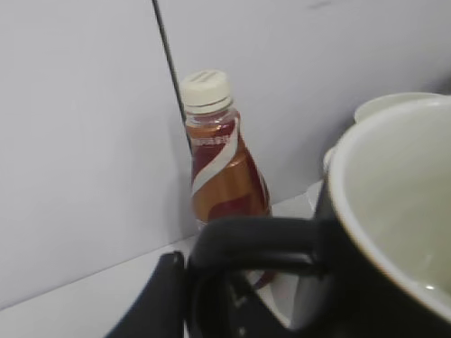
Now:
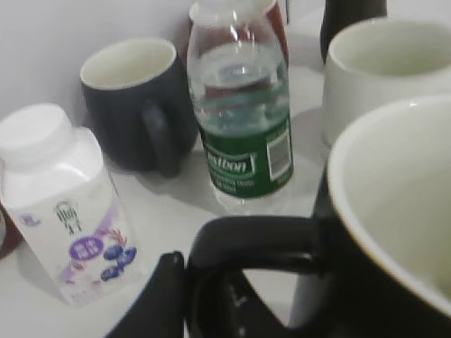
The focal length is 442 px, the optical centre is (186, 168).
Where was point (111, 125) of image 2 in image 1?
hidden
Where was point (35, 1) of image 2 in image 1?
[319, 50]
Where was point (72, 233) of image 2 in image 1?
hidden
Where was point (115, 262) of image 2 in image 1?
hidden
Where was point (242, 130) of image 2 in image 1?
out of view
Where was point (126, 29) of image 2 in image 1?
[389, 85]
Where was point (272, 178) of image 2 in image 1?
out of view
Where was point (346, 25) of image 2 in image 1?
out of view
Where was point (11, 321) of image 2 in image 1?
out of view
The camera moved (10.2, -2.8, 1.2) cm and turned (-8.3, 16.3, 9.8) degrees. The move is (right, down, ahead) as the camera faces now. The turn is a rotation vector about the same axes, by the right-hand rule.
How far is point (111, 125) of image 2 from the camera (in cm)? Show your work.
In image 1: hidden, so can't triangulate
Depth by eye ≈ 34.3 cm
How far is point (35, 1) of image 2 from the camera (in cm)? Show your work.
In image 1: (319, 50)
Lens distortion: small
With the camera's turn undone = (319, 50) rotated by (8.3, -16.3, -9.8) degrees = (166, -27)
Disparity in x = 166 - 35 = 131 px
Pixels from centre = 166 - 186 = -20 px
Depth = (focal length · move right - pixels from centre · move ahead) / disparity = (442 · 10.2 - (-20) · 1.2) / 131 = (4508.4 - (-24)) / 131 = 4532.4 / 131 = 34.6 cm
